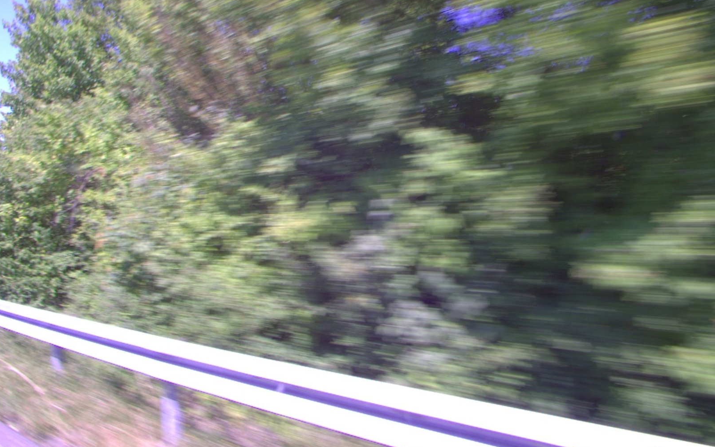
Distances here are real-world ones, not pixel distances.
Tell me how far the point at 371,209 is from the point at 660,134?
6.54ft

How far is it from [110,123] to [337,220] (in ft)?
26.1

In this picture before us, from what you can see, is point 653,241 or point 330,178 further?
point 330,178

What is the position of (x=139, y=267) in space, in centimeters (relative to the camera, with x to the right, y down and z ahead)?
(-282, 55, 556)

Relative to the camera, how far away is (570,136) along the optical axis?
250cm

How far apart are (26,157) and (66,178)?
2.45 ft

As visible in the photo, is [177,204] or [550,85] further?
[177,204]

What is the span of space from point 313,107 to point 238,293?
1500 millimetres

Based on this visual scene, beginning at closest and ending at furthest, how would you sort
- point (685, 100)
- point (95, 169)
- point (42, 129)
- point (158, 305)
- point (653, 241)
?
1. point (685, 100)
2. point (653, 241)
3. point (158, 305)
4. point (42, 129)
5. point (95, 169)

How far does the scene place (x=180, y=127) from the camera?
8080 mm

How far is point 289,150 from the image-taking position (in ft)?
14.6

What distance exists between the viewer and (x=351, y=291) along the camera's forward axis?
3.50 meters

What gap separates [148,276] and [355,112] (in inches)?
138

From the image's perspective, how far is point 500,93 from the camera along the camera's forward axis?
2.56 meters

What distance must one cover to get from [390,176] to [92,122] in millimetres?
8486

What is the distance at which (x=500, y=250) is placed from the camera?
298 cm

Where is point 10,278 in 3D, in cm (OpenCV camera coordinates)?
(-663, 100, 814)

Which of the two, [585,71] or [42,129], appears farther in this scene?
[42,129]

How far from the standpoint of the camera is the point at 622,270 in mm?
2127

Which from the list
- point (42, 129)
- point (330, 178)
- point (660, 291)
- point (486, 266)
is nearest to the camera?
point (660, 291)

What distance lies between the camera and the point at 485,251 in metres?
3.14

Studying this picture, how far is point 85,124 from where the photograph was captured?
9061mm

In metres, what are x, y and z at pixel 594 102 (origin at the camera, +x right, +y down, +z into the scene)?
(1.09, -0.54, 2.07)
